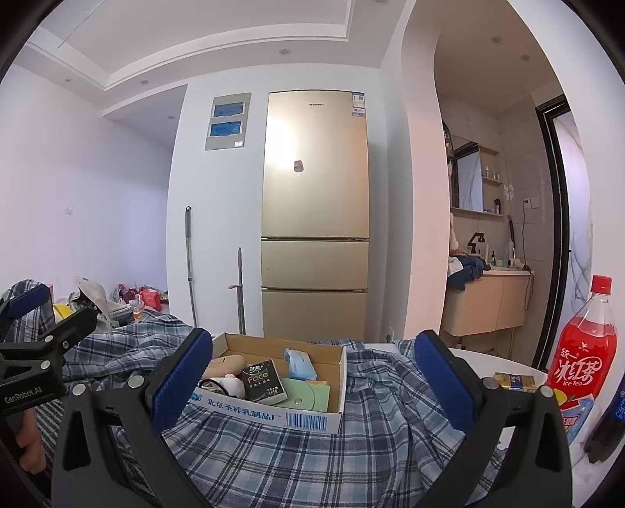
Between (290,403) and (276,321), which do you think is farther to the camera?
(276,321)

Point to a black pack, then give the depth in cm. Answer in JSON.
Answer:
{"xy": [262, 380], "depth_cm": 27.7}

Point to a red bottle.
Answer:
(586, 351)

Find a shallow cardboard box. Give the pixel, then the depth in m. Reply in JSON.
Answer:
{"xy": [312, 420], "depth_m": 0.237}

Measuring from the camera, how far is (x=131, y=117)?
1860 mm

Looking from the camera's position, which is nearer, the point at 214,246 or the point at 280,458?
the point at 280,458

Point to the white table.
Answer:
(468, 358)

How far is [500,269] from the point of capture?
3.914ft

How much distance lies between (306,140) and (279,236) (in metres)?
0.497

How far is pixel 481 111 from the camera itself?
1471 mm

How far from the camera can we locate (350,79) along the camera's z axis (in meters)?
1.520

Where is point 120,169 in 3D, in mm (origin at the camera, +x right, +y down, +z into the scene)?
(-2440, -1173, 2184)

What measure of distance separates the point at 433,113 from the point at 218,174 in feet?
5.018

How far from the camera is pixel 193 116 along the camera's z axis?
1.565 m

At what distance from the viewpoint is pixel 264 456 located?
195 millimetres

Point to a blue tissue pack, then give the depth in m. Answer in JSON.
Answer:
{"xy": [300, 363], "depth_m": 0.358}

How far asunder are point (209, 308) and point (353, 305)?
1146 millimetres

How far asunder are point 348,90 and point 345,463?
208.1 centimetres

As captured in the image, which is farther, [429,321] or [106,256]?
[106,256]

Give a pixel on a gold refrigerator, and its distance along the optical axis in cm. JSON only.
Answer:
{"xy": [316, 187], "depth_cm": 111.0}

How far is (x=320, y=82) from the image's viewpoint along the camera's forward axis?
1.527 metres

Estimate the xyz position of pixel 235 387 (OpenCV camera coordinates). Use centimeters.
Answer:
(-9.3, 15.6, 25.7)

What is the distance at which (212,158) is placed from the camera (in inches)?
63.04
